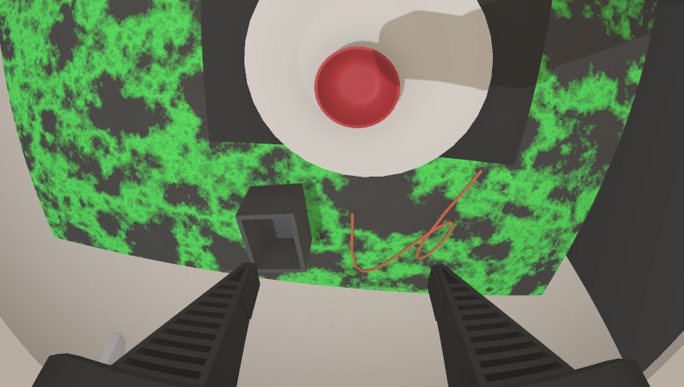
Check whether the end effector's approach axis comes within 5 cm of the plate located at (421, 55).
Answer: No.
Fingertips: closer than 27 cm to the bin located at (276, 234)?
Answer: No.
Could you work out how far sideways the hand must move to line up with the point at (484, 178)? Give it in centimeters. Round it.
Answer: Right: 18 cm.
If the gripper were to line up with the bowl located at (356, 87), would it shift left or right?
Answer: Right.
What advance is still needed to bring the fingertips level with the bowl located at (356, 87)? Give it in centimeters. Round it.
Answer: 27 cm.
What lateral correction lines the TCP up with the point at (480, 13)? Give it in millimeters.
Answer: Right: 137 mm.
